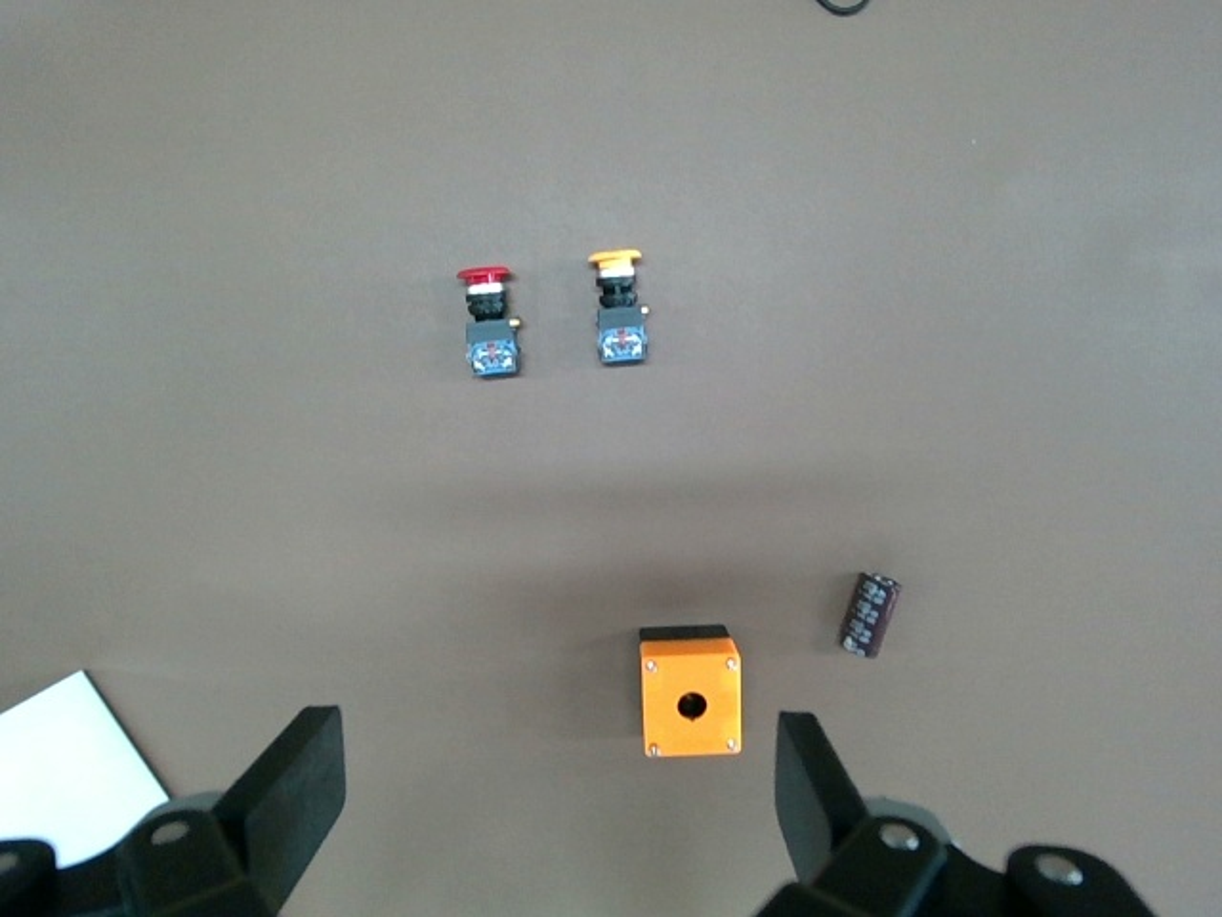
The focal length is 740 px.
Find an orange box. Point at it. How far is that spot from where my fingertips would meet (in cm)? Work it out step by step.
Where the fingertips would meet: pixel (567, 730), depth ≈ 16.4 cm
Orange box: pixel (690, 663), depth ≈ 53.5 cm
Ahead = object depth - fingertip depth = 53.5 - 16.4 = 37.1 cm
Right of the fingertips ≈ 6.5 cm
Down from the fingertips ≈ 8.7 cm
Straight-line distance = sqrt(ahead^2 + right^2 + down^2) = sqrt(37.1^2 + 6.5^2 + 8.7^2) = 38.7 cm
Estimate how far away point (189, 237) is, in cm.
55.2
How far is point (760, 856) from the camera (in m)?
0.626
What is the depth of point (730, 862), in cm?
62.7
